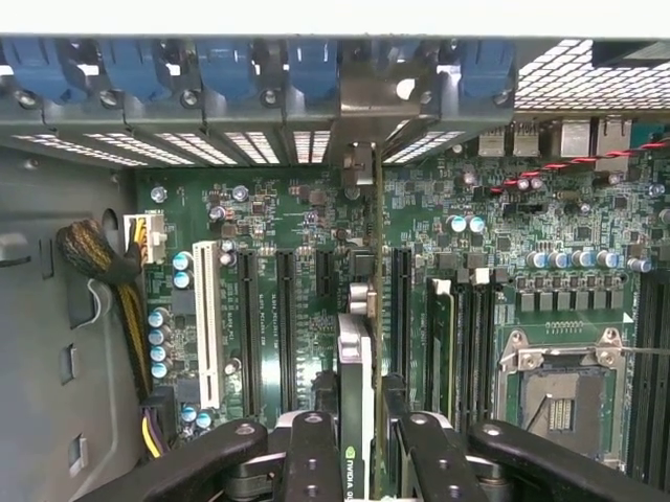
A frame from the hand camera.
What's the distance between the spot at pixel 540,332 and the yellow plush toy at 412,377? not in this picture
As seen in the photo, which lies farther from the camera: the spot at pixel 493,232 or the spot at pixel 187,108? the spot at pixel 493,232
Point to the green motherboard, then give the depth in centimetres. 273,209, 21.7 cm
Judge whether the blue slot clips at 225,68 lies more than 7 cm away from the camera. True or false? true
